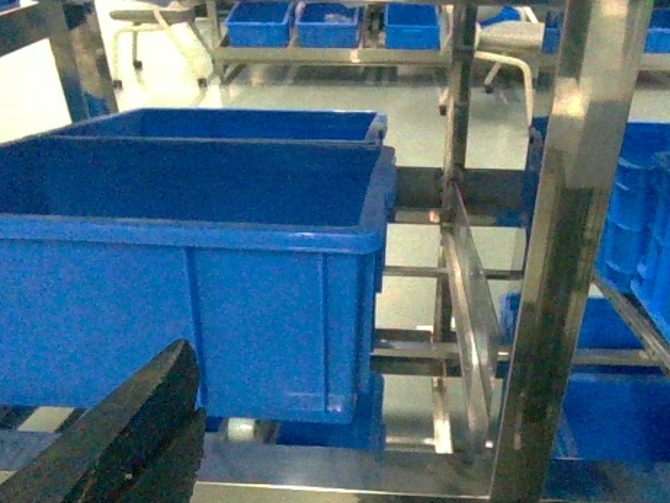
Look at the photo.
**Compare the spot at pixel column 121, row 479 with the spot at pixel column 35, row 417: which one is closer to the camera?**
the spot at pixel column 121, row 479

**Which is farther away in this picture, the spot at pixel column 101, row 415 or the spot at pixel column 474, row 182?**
the spot at pixel column 474, row 182

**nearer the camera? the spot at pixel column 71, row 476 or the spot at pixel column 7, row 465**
the spot at pixel column 71, row 476

